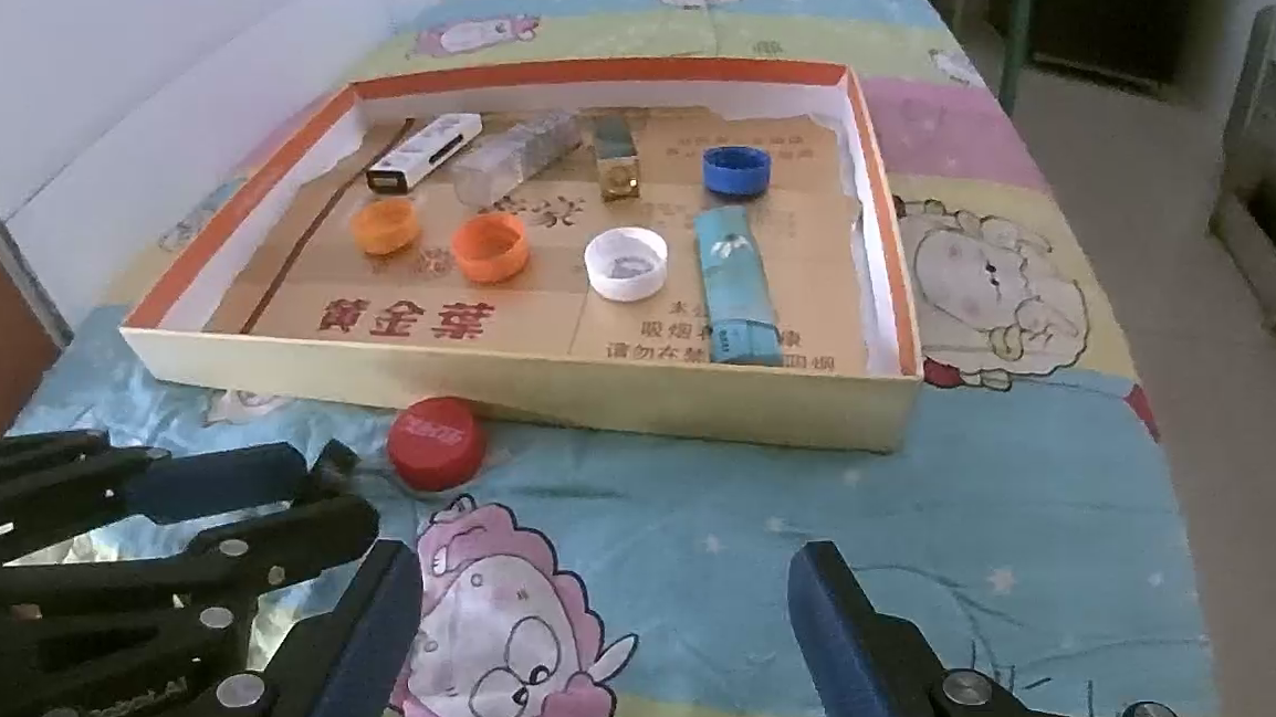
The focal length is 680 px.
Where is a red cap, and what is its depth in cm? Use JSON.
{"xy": [436, 443], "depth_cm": 20.3}
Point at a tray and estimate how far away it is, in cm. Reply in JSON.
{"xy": [887, 281], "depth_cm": 22.3}
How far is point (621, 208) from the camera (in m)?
0.291
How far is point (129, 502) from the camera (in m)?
0.154
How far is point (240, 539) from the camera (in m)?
0.142
